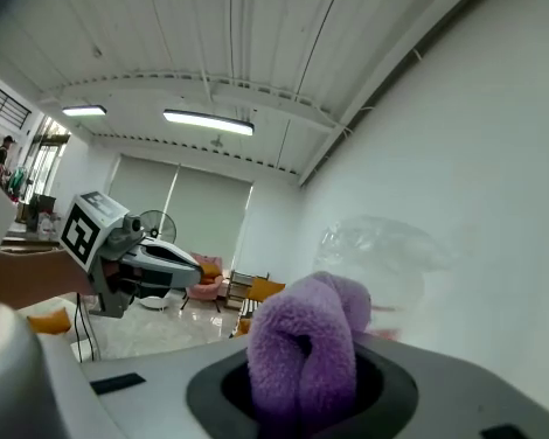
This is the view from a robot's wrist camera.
1. Would you say the spot at pixel (221, 308) or the bottle at (381, 250) is farther from the camera?
The spot at pixel (221, 308)
2. Is the spot at pixel (358, 183) set back farther from the camera than the spot at pixel (263, 281)? (yes/no)
No
3. How far into the scene is the spot at pixel (290, 193), counting from the camera?
About 3.69 m
4. What's the depth to the spot at pixel (355, 126)?
About 1.72 m
5. Which one is closer up, the spot at pixel (344, 152) or the spot at pixel (229, 255)?
The spot at pixel (344, 152)
6. Work out how far the spot at pixel (263, 281) is from the bottle at (381, 250).
About 2.66 m
